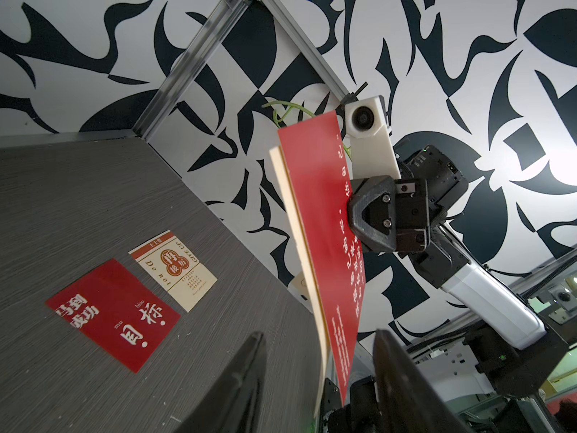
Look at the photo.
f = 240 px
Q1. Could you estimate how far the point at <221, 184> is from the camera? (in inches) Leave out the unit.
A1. 29.4

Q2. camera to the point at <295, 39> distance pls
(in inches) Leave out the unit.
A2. 21.9

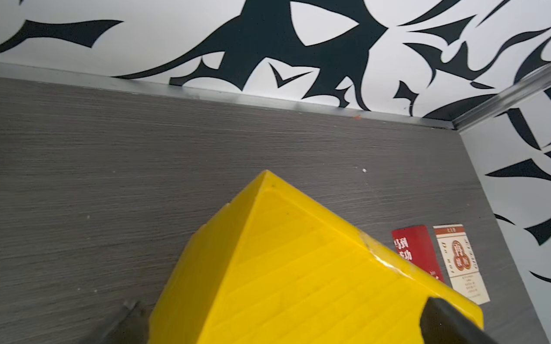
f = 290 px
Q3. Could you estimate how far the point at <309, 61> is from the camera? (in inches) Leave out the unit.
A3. 18.5

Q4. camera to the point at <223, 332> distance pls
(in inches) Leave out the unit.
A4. 5.5

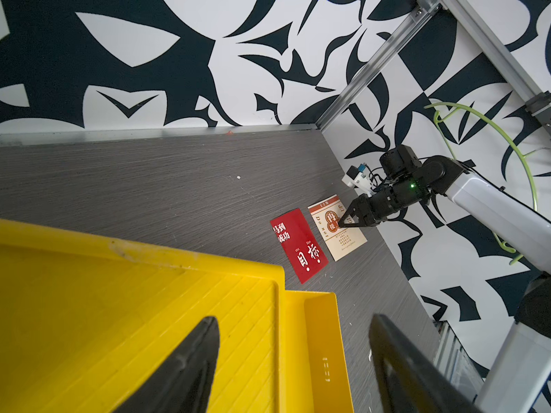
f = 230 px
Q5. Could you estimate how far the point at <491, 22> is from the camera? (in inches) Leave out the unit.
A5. 18.5

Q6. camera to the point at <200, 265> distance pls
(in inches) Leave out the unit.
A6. 6.7

